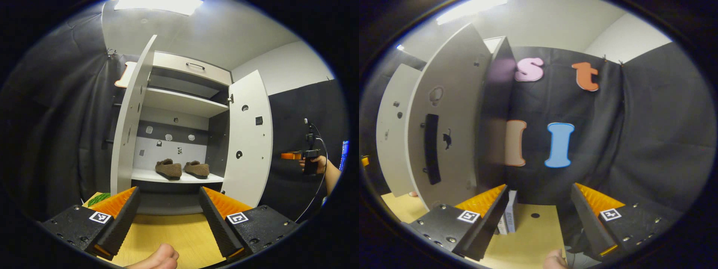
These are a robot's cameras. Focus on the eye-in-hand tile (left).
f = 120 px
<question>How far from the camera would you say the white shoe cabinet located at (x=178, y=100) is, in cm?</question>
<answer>61.2 centimetres.</answer>
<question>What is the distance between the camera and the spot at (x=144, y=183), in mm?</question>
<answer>656 millimetres.</answer>
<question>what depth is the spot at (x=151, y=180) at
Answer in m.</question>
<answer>0.440 metres.</answer>
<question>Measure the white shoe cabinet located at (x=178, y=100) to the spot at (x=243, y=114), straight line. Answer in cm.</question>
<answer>34.0 centimetres.</answer>
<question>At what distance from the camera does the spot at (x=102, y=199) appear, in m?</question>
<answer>0.415 metres.</answer>
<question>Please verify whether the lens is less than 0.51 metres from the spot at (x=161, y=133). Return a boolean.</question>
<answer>False</answer>
